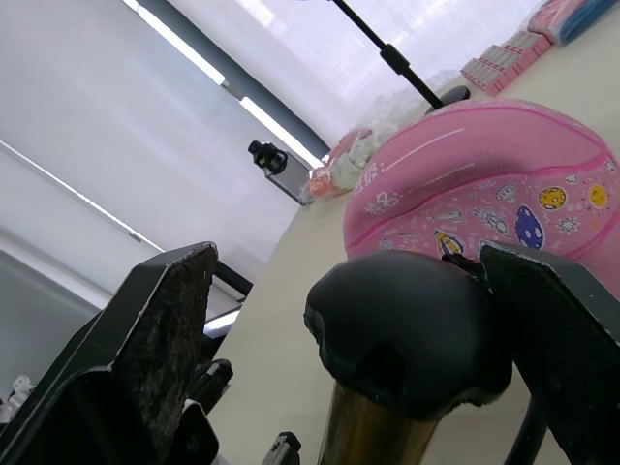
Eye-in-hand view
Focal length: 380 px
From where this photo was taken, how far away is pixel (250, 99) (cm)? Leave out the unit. 105.7
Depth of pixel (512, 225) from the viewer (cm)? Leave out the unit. 21.9
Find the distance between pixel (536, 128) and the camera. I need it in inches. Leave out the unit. 7.9
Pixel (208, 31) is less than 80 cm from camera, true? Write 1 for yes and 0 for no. 0
